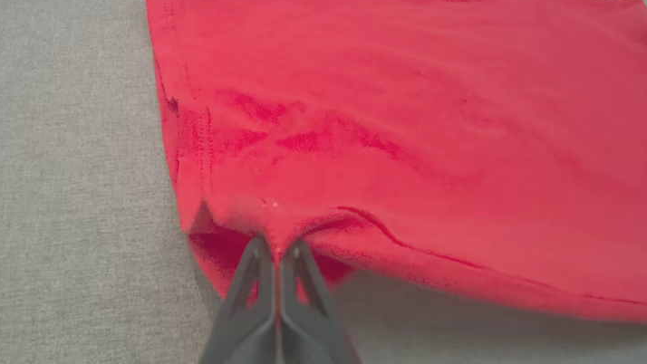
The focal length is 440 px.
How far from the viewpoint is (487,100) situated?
0.296 metres

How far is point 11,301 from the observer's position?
0.182 meters

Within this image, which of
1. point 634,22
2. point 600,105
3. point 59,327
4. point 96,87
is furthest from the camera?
point 634,22

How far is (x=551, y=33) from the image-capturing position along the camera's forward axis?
1.170ft

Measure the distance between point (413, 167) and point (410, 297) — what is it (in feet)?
0.252

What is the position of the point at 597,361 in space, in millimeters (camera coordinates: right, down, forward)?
(131, 86, 215)

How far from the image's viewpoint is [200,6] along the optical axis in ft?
1.016

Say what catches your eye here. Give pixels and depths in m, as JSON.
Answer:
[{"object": "garment", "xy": [429, 125], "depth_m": 0.277}]

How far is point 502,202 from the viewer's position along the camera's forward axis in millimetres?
254

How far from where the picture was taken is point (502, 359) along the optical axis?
20.7 centimetres

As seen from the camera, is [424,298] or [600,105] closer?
[424,298]

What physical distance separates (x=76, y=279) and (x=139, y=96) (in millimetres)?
119

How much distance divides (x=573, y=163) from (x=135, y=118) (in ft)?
0.852

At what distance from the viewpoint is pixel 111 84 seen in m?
0.265

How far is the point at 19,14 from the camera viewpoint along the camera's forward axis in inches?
11.92

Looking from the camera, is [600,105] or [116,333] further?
[600,105]

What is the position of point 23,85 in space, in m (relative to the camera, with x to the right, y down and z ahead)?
(-0.181, -0.059, 0.257)

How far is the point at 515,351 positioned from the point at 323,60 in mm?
203
